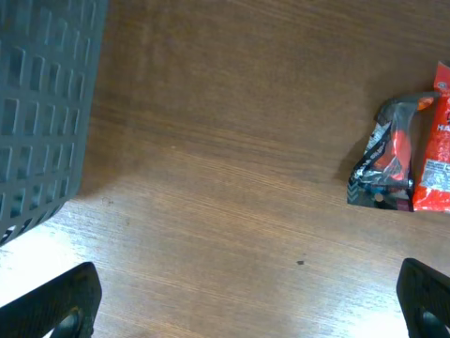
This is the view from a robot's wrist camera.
In this image, the grey basket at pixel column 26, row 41 sits on the gripper's left.
In the pointing direction, the distance still to close between the jaws and the grey basket is 17.2 cm.
In end-effector coordinates, the vertical delta from the gripper's pointing axis to the grey basket is 5.9 cm up.
